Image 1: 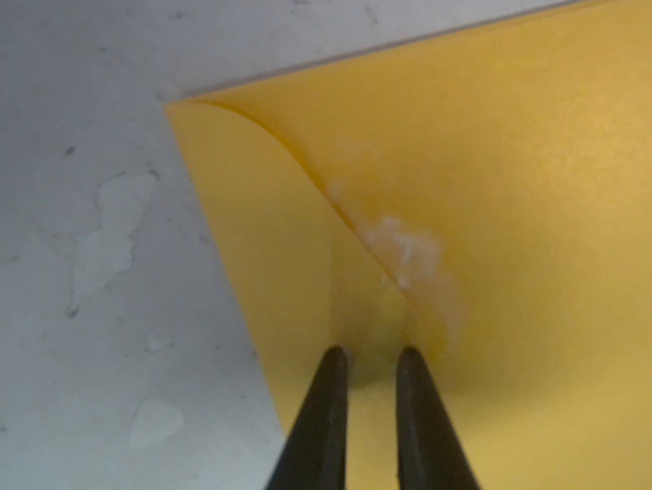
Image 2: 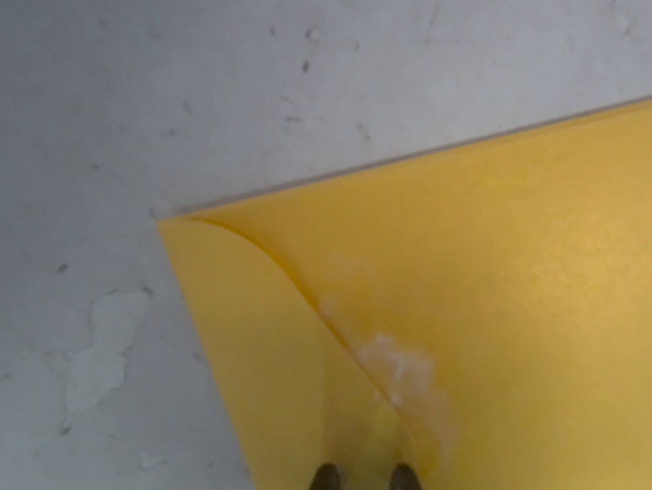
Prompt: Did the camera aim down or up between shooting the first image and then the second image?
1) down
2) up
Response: 2

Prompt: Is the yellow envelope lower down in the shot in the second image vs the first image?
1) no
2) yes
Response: 2

